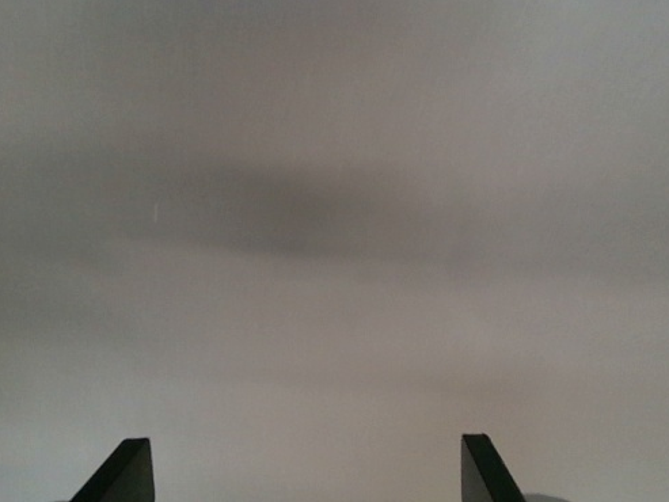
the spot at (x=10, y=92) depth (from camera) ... 8.7 in
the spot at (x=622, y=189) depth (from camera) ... 8.4 in
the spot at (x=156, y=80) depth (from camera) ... 8.3 in
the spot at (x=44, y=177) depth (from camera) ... 9.5 in
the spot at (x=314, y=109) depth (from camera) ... 8.2 in
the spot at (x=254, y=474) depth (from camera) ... 13.5 in
